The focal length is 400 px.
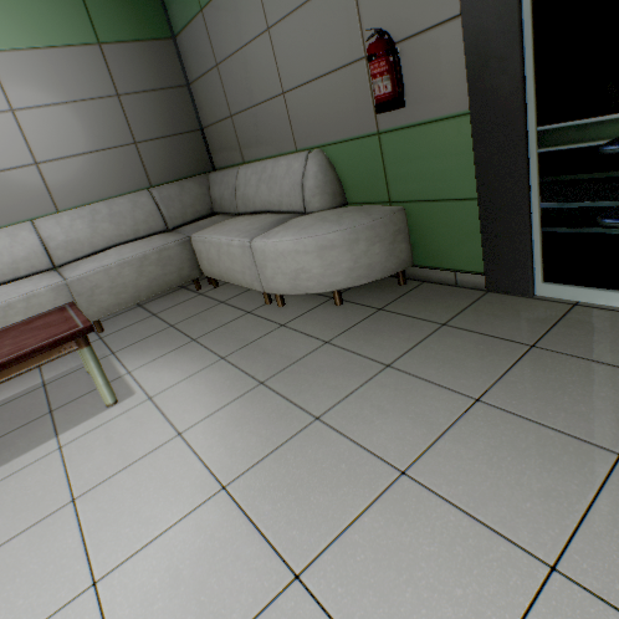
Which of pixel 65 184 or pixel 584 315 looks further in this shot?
pixel 65 184

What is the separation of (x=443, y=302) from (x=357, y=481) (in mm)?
1496

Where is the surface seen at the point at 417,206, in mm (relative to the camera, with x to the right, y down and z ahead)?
(769, -741, 2822)

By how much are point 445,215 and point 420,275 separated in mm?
532

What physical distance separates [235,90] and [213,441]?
3.48 meters

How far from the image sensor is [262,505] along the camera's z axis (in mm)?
1514

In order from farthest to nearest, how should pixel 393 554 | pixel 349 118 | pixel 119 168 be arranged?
pixel 119 168
pixel 349 118
pixel 393 554

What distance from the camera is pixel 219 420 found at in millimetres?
2044

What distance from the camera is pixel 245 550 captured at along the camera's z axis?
1.37 m

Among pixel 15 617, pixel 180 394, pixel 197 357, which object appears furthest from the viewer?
pixel 197 357

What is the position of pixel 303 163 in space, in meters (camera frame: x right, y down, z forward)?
(-0.05, -1.23, 3.25)

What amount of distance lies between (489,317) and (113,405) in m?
2.29

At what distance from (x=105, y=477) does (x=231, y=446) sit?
600 mm

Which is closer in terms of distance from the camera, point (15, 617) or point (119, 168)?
point (15, 617)

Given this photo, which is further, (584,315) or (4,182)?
(4,182)

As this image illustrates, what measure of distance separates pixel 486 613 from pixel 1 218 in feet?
15.2

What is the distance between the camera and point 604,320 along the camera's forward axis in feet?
6.75

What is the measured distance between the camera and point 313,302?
3.16 m

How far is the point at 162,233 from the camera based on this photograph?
4.50 metres

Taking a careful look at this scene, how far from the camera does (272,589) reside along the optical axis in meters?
1.23

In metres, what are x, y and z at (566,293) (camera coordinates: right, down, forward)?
(1.47, -0.10, 2.31)

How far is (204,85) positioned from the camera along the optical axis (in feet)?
14.1

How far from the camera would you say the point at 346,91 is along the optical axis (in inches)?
112
